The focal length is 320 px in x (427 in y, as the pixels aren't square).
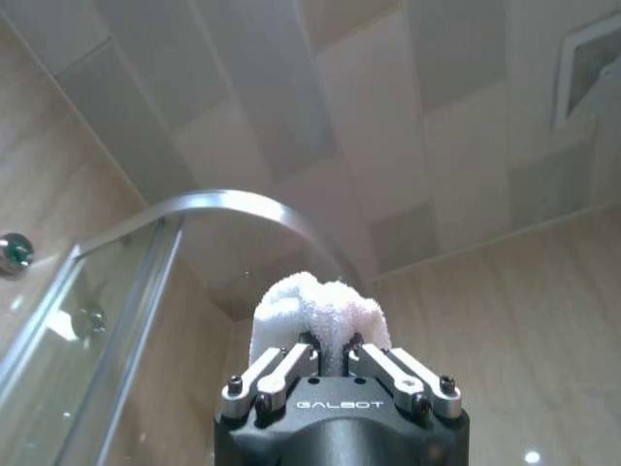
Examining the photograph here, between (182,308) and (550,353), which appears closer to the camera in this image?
(550,353)

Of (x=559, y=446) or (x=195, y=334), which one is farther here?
(x=195, y=334)

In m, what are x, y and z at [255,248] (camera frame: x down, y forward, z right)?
(0.044, 1.532, -0.272)

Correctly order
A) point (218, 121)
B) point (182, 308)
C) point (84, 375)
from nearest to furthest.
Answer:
point (84, 375) → point (218, 121) → point (182, 308)

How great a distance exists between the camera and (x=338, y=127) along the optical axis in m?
1.20

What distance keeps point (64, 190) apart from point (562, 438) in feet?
5.81

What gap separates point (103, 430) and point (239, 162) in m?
0.85

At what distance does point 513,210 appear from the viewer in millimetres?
1381

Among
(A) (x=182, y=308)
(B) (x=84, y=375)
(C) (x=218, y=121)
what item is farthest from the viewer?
(A) (x=182, y=308)

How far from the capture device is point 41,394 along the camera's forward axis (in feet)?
2.93

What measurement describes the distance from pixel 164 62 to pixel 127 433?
0.99 meters

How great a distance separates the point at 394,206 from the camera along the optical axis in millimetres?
1380

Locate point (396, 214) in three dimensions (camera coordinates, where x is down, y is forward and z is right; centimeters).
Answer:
(-7.2, 140.1, 37.3)

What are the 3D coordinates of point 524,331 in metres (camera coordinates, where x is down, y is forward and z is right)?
(0.280, 1.220, 0.826)

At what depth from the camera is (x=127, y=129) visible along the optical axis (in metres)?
1.22

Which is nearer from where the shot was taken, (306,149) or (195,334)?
(306,149)

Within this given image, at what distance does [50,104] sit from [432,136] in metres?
1.38

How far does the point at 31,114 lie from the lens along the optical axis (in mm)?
1047

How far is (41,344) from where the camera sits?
919 mm

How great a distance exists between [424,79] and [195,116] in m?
0.83

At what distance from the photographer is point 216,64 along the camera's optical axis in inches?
42.82

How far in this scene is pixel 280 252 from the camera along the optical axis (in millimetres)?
1542

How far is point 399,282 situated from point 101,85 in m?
1.39
